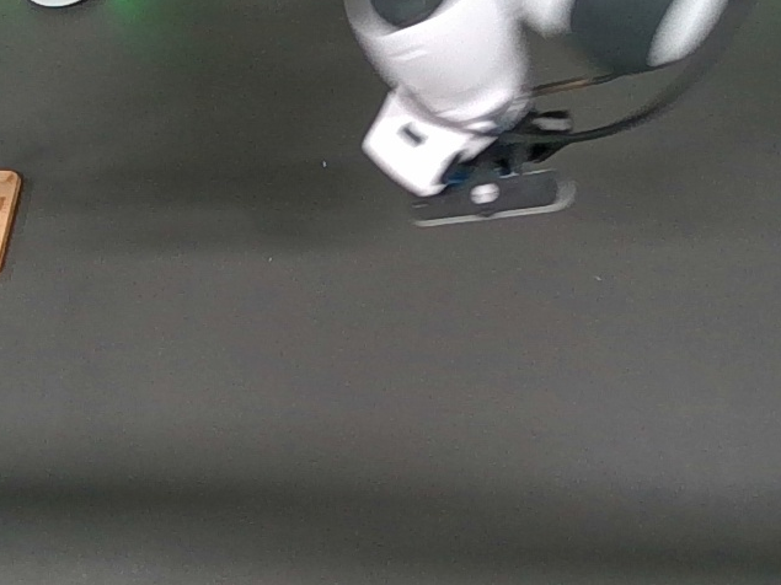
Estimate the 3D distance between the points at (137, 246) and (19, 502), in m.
0.357
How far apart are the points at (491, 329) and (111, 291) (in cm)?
51.9
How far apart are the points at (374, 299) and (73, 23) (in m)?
0.656
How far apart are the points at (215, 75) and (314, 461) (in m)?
0.587
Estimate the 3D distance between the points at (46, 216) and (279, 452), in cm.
47.6
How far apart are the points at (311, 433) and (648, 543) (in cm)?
42.9
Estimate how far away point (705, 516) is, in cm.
96.7
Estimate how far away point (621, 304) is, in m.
1.062
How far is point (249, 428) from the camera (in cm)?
102.7
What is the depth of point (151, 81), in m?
1.212
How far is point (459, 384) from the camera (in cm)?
103.6
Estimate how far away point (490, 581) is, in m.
0.953
